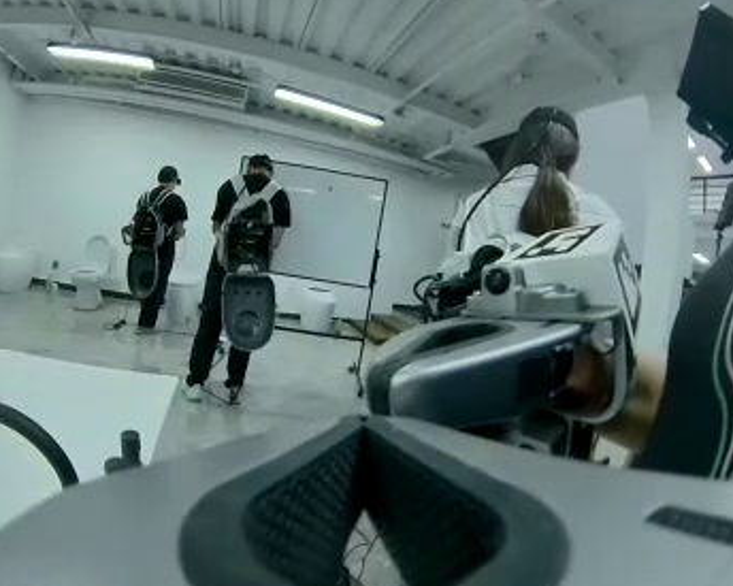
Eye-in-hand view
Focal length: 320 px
Input: closest to cam between point x=386, y=137 and point x=542, y=90?
Output: Of point x=386, y=137 and point x=542, y=90, nearest the camera position is point x=542, y=90.
Input: which is nearer, point x=433, y=158 or point x=478, y=33
Output: Of point x=433, y=158 and point x=478, y=33, the lower depth value goes to point x=478, y=33.
Input: i need the depth for point x=405, y=250
Output: The depth at point x=405, y=250 is 15.0 ft.
Input: Quick one: depth of point x=463, y=77?
Output: From where the picture was taken, point x=463, y=77 is about 7.9 ft away.
Input: From where this photo was taken, how far away is point x=152, y=39?
Output: The range from the camera to point x=152, y=39 is 6.2 ft.
Input: How far off is point x=405, y=250 from point x=386, y=137?
Output: In the real scene, point x=386, y=137 and point x=405, y=250 are separated by 5.3 ft, point to point.
